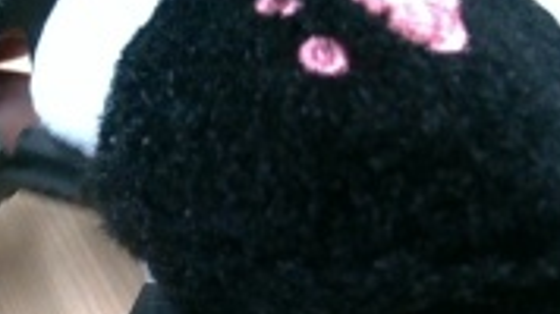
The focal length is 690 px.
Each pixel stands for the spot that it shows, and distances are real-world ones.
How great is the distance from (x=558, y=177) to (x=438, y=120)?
11 millimetres

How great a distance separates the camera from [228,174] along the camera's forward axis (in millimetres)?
56

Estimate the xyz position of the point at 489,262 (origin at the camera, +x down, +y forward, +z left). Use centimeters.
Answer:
(0.9, 5.5, -1.7)

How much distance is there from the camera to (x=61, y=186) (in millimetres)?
217

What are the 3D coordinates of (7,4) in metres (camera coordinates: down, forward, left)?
(-0.055, 0.257, 0.099)

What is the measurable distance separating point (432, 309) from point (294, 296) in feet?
0.038

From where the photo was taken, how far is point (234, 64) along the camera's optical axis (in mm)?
57

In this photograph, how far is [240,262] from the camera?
58 mm

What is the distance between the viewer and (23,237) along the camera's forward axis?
34.0cm

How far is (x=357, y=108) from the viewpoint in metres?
0.054

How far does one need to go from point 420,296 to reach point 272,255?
0.013m

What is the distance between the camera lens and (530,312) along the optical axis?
5.8cm

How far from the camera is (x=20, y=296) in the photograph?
0.312 m

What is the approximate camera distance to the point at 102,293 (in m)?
0.297

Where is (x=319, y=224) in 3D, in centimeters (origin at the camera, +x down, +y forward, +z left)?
(0.6, 5.5, -0.3)
